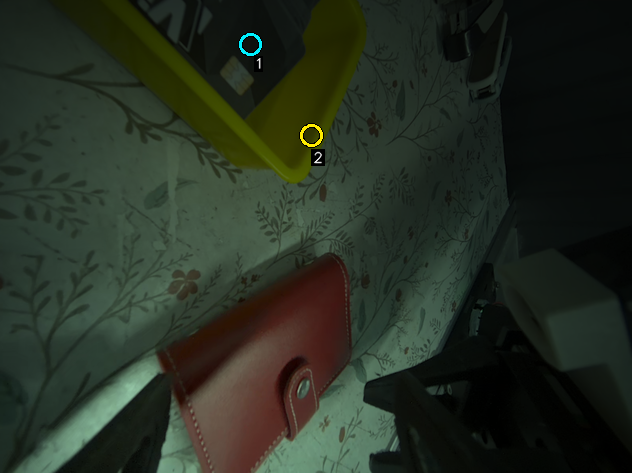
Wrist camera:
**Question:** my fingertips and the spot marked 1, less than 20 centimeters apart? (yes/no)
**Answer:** yes

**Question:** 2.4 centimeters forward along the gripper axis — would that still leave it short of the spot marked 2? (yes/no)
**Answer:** yes

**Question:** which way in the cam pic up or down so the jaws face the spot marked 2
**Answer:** Up in the wrist-cam view.

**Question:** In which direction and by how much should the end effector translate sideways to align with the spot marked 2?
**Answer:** Estimate: 1.4 centimeters to the right.

